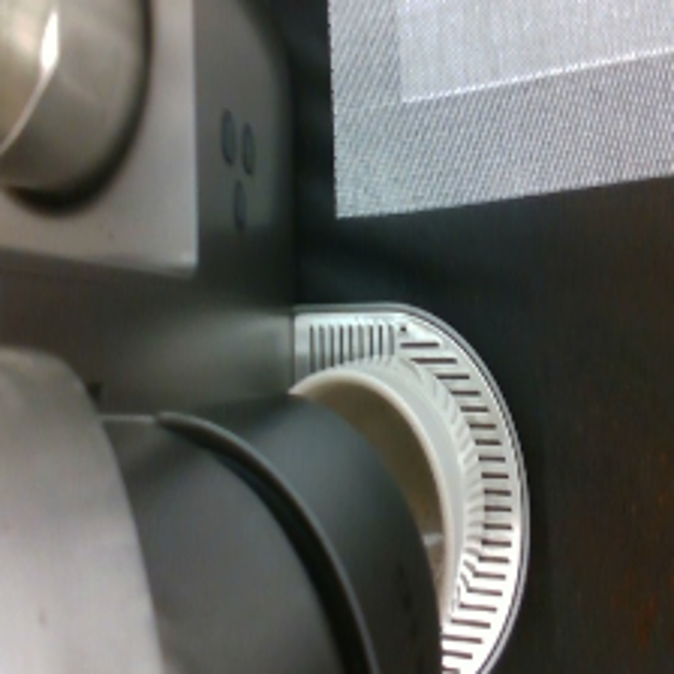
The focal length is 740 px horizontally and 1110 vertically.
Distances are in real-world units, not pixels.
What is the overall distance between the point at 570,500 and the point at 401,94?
6.92 inches

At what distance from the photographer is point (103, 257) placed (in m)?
0.32

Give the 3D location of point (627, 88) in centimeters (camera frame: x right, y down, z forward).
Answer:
(14.5, -8.7, 38.9)

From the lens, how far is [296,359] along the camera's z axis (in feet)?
1.36

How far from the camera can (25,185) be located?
1.015 ft

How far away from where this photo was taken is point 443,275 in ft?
1.35

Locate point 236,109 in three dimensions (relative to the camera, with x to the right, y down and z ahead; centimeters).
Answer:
(-5.3, -7.2, 34.9)

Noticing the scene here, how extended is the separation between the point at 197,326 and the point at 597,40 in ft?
0.77

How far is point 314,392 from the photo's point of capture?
0.33 metres

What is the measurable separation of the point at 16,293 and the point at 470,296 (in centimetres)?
25.7

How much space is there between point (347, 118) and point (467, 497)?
0.531 ft

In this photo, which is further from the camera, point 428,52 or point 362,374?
point 428,52

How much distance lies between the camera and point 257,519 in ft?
0.52

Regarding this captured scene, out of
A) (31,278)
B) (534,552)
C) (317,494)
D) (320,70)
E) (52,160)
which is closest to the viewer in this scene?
(317,494)

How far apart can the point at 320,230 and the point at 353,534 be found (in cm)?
26.6

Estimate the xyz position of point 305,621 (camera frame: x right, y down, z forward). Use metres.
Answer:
(-0.009, 0.039, 0.151)

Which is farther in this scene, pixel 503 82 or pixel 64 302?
pixel 503 82

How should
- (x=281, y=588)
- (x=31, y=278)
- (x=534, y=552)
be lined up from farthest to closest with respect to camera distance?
(x=534, y=552) → (x=31, y=278) → (x=281, y=588)

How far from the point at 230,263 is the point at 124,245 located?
0.155 ft

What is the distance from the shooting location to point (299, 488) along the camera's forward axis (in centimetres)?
16.8

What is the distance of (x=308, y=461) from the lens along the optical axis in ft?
0.59

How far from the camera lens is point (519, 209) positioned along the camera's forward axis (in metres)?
0.40

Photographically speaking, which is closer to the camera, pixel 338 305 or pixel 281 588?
pixel 281 588
